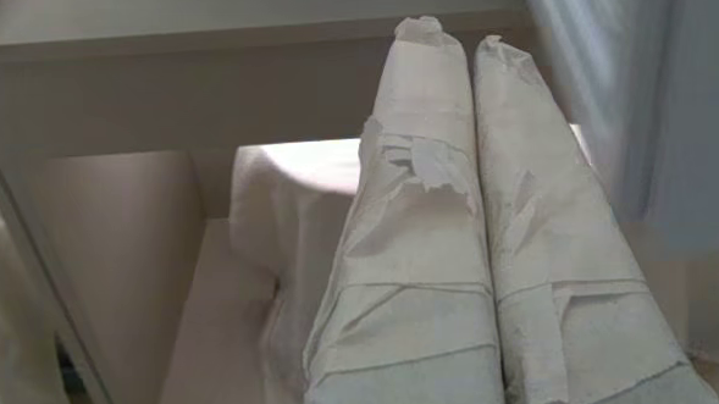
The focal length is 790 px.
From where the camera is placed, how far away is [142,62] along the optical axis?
0.525 meters

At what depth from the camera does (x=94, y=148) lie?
0.584 m

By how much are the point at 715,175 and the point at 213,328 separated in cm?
75.9

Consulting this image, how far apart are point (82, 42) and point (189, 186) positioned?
1.685 ft

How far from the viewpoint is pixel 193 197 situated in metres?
1.030

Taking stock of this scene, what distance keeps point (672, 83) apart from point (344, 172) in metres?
0.538

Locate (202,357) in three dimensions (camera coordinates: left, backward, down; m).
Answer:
(0.178, -0.935, 0.173)

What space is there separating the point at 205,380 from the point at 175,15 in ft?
1.651

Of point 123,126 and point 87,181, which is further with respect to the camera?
point 87,181

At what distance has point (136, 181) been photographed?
842 millimetres

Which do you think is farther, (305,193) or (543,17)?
(305,193)

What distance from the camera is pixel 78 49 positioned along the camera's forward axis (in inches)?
20.42

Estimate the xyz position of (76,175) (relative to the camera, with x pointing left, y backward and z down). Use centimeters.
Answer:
(24.6, -70.5, -2.5)

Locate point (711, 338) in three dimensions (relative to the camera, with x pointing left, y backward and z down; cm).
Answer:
(-35.7, -81.2, 13.8)

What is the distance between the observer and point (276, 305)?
2.904 feet

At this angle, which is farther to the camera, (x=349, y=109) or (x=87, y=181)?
(x=87, y=181)

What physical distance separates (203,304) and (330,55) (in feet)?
1.772

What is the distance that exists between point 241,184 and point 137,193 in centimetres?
10.7

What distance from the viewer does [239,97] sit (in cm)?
54.4

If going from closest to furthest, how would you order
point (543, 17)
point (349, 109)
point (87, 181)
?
point (543, 17)
point (349, 109)
point (87, 181)

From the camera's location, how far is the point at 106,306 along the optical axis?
76.9 cm

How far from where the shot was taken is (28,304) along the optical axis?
2.782 feet

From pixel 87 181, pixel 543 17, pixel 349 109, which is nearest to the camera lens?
pixel 543 17
